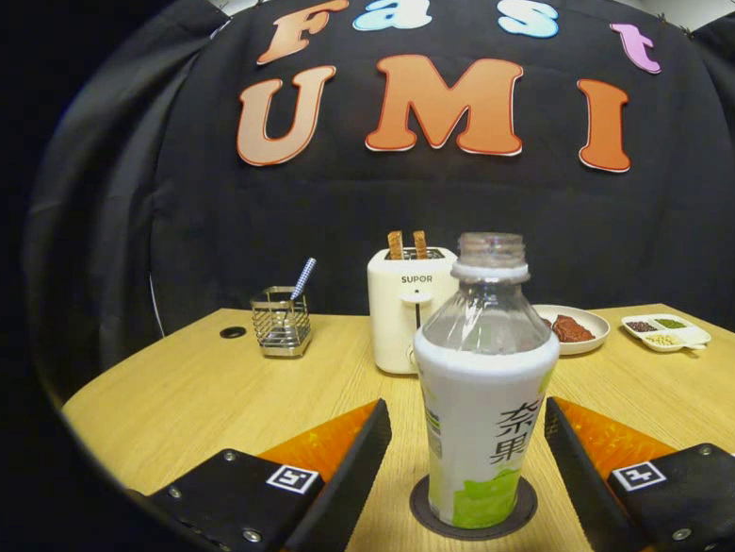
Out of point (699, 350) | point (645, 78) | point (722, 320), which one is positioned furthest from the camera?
point (722, 320)

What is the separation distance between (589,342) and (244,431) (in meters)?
0.47

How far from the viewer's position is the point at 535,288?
2.019 ft

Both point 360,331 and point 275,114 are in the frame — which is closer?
point 360,331

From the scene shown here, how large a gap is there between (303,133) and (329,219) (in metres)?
0.25

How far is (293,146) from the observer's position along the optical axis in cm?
66.1

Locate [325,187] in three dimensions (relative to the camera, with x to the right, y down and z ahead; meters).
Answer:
(-0.103, -0.220, 0.662)

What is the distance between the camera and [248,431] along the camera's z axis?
283 millimetres

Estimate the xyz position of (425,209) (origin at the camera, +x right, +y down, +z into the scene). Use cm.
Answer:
(11.5, -16.0, 62.1)

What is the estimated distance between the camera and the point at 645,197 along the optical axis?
0.52m

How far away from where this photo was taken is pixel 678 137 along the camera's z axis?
44.8 cm

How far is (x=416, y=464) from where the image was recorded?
231 mm

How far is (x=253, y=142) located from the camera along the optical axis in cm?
68.2

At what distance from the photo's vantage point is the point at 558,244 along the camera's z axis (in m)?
0.58

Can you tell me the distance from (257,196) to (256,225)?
0.263 ft

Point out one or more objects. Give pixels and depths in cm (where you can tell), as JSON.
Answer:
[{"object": "wire holder", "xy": [281, 320]}, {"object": "white toaster", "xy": [408, 320], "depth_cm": 36.4}, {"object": "divided dish", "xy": [666, 330], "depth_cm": 33.1}, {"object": "wooden table", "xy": [187, 395]}, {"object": "dark round coaster", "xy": [472, 534]}]

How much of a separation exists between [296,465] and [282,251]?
0.67 meters
